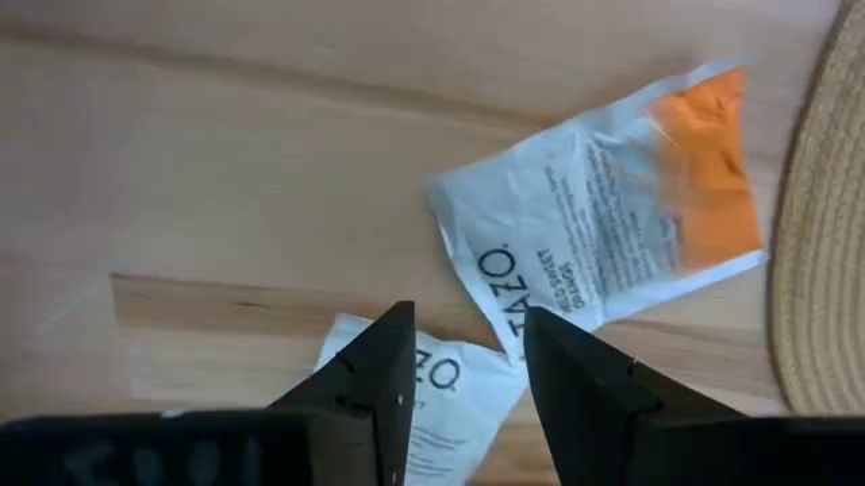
The span of the packet located at x=599, y=220 from edge to edge is 7.7 cm.
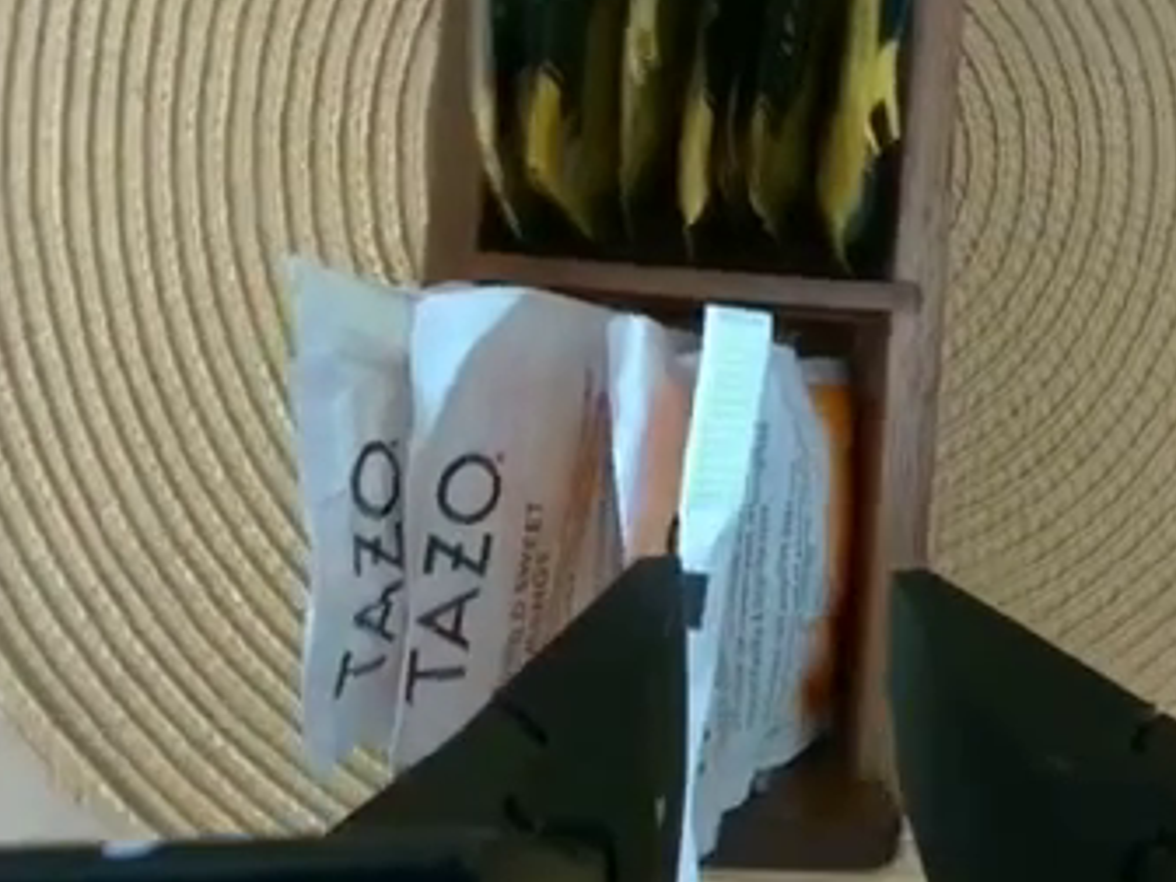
The span of the white sachet located at x=351, y=313 from edge to edge is 1.2 cm.
